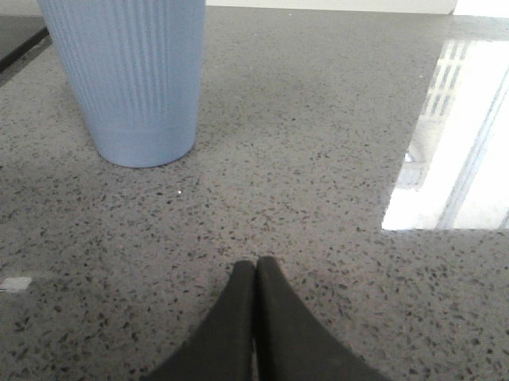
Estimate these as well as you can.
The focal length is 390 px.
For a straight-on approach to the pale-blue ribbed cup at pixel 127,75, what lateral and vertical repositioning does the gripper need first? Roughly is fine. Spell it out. Left: six centimetres, then up: five centimetres
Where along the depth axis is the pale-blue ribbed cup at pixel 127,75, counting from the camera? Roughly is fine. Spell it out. Seventeen centimetres
